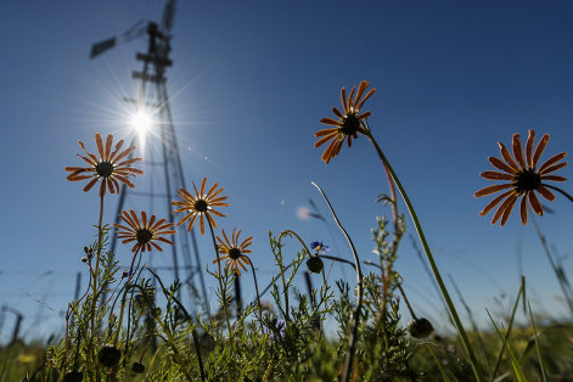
So which is further, the spot at pixel (x=349, y=107) or the spot at pixel (x=236, y=251)? Use a full sentence.
=> Measured from the camera, the farther of the spot at pixel (x=349, y=107) and the spot at pixel (x=236, y=251) is the spot at pixel (x=236, y=251).
Is it more than 15 centimeters from the camera to the orange daisy flower at (x=521, y=178)? Answer yes or no.
=> Yes.
What's the as-the-crow-flies distance from the spot at pixel (x=349, y=107) to the orange daisy flower at (x=521, y=178)? Roughly is fine. Use a full sentence.
=> The actual distance between the spot at pixel (x=349, y=107) and the orange daisy flower at (x=521, y=178) is close to 9 centimeters.
